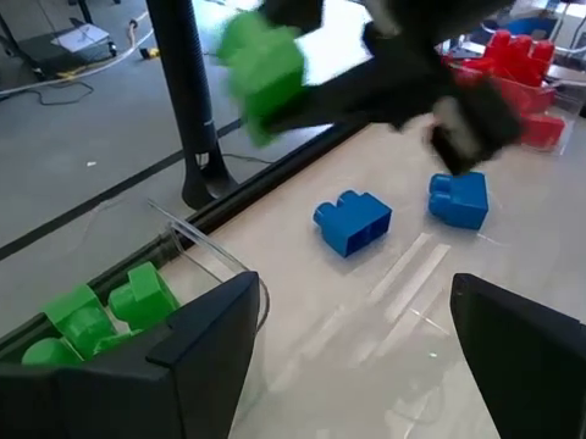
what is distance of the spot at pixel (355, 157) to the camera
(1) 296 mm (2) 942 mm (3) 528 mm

3

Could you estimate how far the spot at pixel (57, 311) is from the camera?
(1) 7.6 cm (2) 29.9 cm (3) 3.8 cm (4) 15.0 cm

2

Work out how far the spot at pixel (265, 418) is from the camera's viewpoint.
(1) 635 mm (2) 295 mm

2

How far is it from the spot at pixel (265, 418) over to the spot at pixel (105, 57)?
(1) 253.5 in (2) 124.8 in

2

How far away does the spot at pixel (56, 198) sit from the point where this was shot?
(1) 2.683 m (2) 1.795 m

2

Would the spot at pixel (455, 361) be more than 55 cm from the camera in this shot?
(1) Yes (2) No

2

